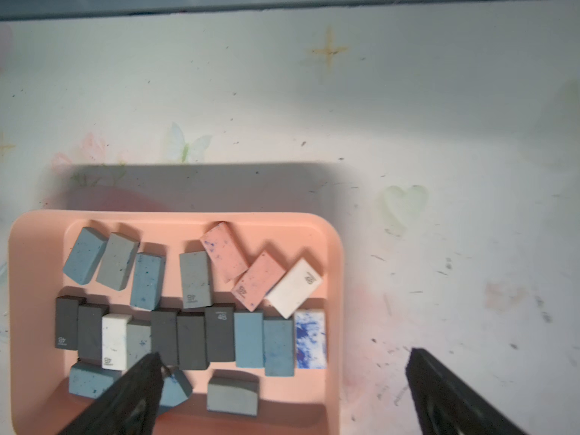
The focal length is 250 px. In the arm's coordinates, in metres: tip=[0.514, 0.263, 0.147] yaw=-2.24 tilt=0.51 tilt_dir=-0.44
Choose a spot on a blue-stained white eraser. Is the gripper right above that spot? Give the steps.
Blue-stained white eraser: pixel (309, 319)
Spot straight below the gripper: (296, 285)
Offset right in the image: about 0.010 m
Offset up in the image: about -0.026 m
Image right, in the arm's axes = (cos(yaw), sin(yaw)) = (cos(-2.24), sin(-2.24)) = (-0.620, -0.784)
Image up, in the arm's axes = (-sin(yaw), cos(yaw)) = (0.784, -0.620)
Move = offset right * image right + offset up * image up = 0.010 * (-0.620, -0.784) + (-0.026) * (0.784, -0.620) = (-0.027, 0.008) m
New position = tip + move = (0.514, 0.263) + (-0.027, 0.008) = (0.487, 0.271) m
Length of the move = sqrt((-0.027)^2 + 0.008^2) = 0.028 m
Lined up (within 0.02 m)? 0.028 >= 0.02, so no
